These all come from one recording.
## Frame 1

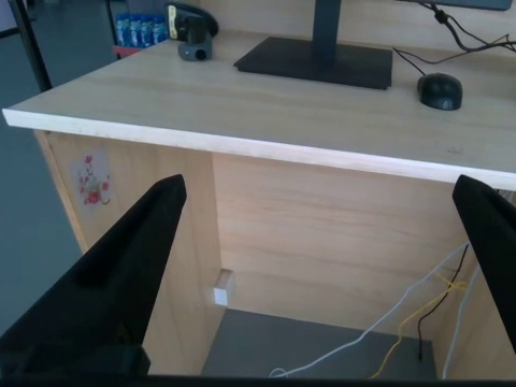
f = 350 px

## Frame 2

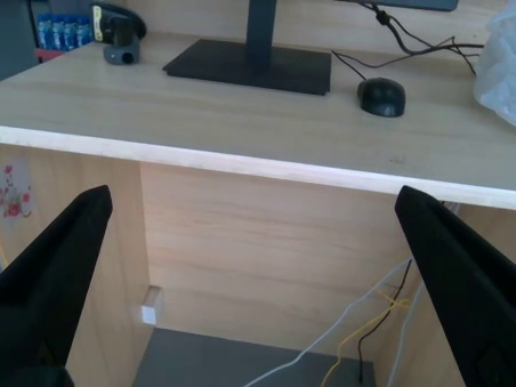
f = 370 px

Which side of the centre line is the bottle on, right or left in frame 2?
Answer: Left
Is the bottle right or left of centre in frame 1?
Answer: Left
